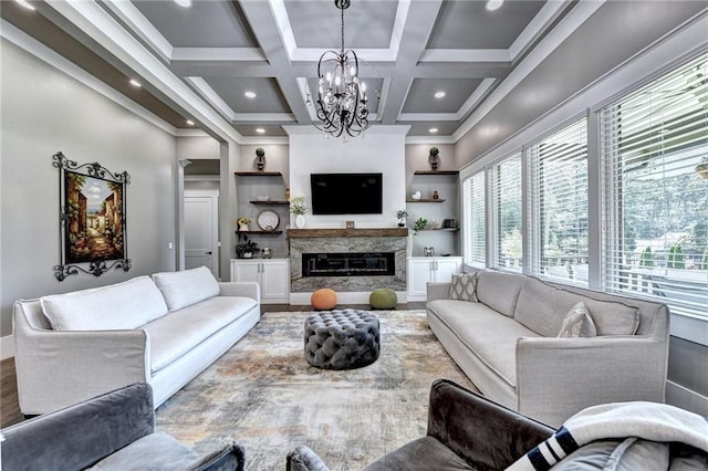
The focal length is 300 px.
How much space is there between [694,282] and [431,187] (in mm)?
4697

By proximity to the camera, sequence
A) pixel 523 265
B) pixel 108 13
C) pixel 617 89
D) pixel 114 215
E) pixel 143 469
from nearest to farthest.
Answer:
pixel 143 469, pixel 617 89, pixel 108 13, pixel 523 265, pixel 114 215

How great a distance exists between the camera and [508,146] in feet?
13.0

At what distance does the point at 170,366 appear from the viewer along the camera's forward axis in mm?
2254

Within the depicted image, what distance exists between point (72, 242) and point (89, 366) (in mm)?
2535

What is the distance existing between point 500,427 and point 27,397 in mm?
2910

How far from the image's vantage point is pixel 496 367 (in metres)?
2.01

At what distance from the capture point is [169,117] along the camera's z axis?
5.28m

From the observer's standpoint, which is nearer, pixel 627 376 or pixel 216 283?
pixel 627 376

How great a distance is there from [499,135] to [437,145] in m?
2.17

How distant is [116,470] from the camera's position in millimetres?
1046

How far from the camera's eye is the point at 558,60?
2.91 metres

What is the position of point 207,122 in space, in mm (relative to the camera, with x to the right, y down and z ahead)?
(-2294, -1774, 4688)

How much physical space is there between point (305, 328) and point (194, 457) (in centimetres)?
184

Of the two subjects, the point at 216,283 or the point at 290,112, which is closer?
the point at 216,283

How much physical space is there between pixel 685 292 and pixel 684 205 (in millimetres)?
541

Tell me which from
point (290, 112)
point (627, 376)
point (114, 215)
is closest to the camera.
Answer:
point (627, 376)

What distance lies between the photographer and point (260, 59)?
3.45m

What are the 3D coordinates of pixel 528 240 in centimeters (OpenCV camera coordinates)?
(211, 6, 363)

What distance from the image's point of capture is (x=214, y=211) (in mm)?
8070

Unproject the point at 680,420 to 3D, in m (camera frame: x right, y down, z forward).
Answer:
(0.62, 0.35, 0.57)

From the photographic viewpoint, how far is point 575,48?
2678mm

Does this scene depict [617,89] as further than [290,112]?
No
